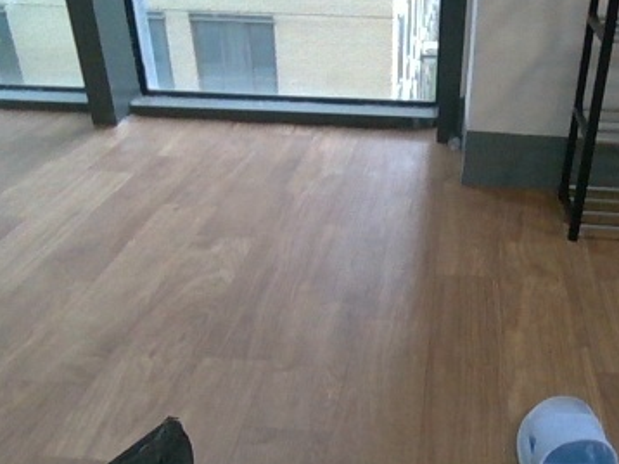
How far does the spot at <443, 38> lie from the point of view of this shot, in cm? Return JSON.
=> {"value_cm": 160.1}
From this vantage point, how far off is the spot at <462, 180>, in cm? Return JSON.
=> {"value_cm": 145.7}
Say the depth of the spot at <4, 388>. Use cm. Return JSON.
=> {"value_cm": 95.0}
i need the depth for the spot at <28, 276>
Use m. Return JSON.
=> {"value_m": 1.222}
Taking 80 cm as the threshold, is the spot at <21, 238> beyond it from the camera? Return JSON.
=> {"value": true}
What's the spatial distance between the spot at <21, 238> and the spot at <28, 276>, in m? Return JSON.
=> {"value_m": 0.153}
